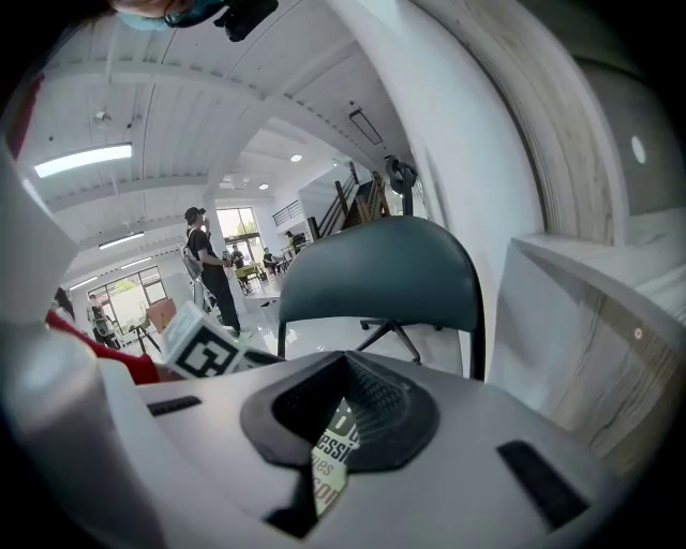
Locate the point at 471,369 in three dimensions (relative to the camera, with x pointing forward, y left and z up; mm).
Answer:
(185, -191, -140)

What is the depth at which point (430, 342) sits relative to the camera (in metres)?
1.00

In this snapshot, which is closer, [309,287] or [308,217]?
[309,287]

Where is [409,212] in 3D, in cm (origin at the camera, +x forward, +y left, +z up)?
(72.6, -32.4, 30.4)

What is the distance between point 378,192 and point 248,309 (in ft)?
14.36

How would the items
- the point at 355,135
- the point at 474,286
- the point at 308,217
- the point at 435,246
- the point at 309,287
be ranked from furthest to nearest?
the point at 308,217
the point at 355,135
the point at 309,287
the point at 435,246
the point at 474,286

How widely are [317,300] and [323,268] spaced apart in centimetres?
7.4

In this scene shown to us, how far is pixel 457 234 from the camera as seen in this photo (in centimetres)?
54.4

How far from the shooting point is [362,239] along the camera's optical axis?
301 mm

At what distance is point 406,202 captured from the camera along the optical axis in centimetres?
71.6

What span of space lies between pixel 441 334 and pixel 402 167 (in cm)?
109.9

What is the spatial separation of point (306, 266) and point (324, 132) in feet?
9.76

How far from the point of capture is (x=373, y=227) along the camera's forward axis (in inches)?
11.44

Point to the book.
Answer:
(334,451)

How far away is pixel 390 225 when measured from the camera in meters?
0.27

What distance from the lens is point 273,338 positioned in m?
1.79

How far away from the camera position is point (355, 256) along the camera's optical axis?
0.31 metres

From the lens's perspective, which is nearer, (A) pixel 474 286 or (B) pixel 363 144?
(A) pixel 474 286
